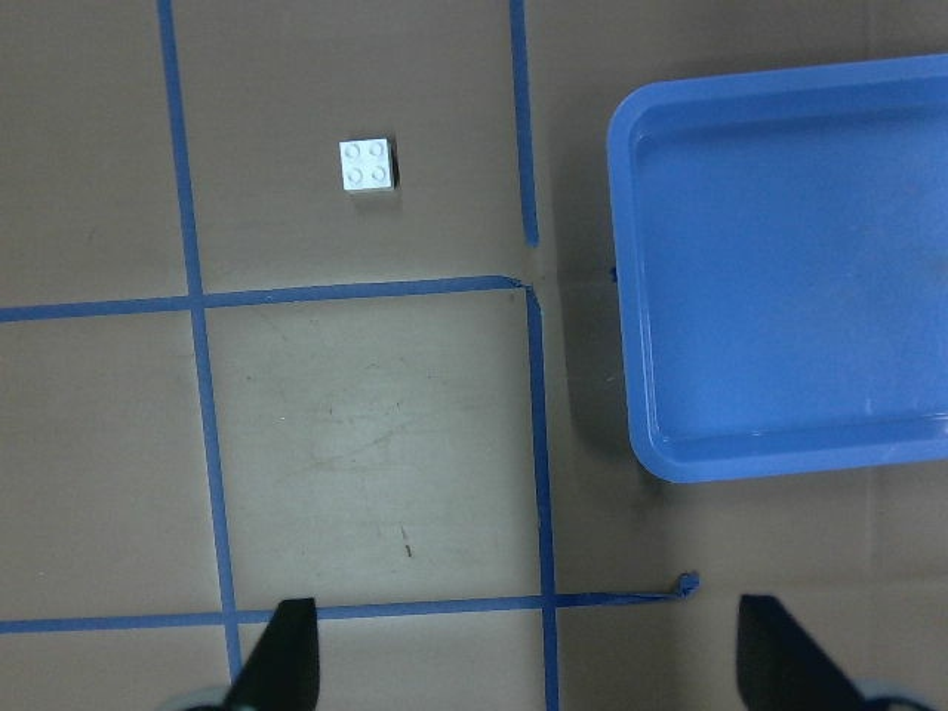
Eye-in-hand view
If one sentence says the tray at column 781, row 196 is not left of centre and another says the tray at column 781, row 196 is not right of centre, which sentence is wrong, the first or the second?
the second

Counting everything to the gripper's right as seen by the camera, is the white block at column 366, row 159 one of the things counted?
no

